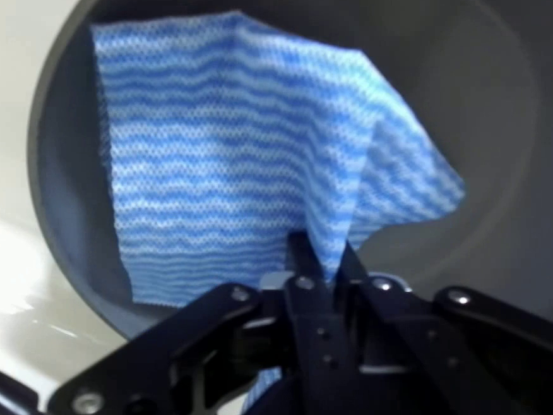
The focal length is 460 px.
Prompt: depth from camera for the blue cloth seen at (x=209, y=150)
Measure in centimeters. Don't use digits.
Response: Seventeen centimetres.

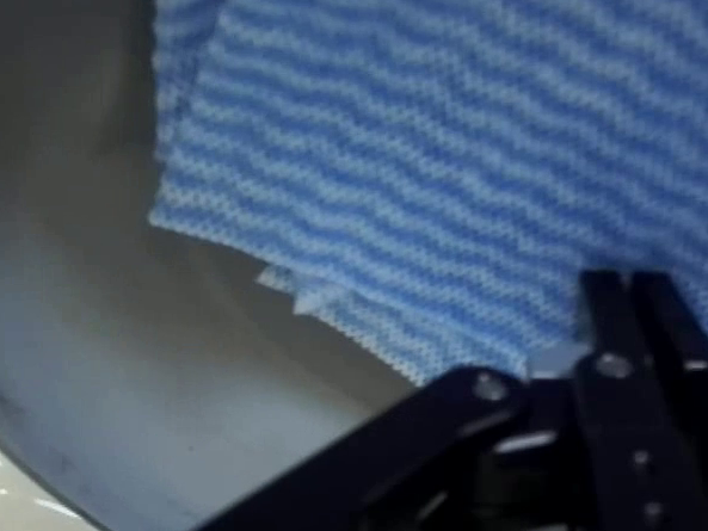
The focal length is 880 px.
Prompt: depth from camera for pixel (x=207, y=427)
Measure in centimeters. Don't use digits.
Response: Nineteen centimetres.

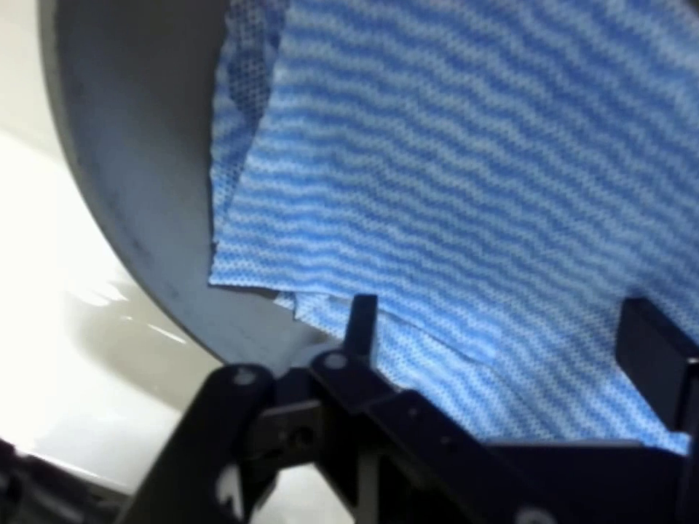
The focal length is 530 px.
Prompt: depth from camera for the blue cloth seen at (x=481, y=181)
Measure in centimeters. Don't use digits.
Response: Fifteen centimetres.

